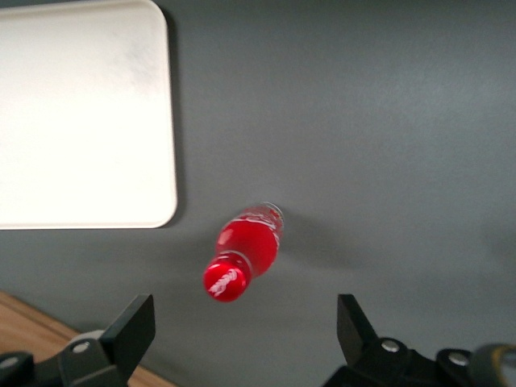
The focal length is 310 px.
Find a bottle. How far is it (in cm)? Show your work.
Pixel: (247, 241)
Edges: (216, 241), (272, 262)
Apparent size = sqrt((272 - 216)^2 + (262 - 241)^2) = 60 px
Actual size ≈ 4.5 cm
Distance = focal length * actual size / apparent size = 310 * 4.5 / 60 = 23.2 cm
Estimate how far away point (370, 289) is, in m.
0.36
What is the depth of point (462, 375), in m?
0.08
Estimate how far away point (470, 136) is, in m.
0.33
